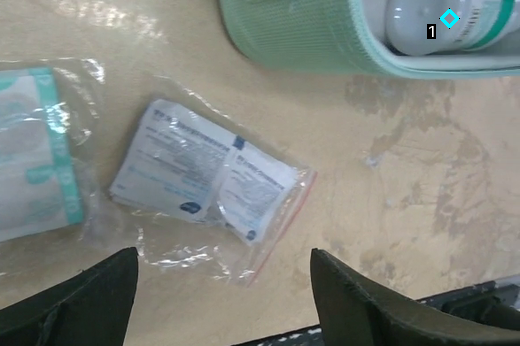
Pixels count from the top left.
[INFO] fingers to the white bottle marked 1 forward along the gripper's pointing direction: 4 inches
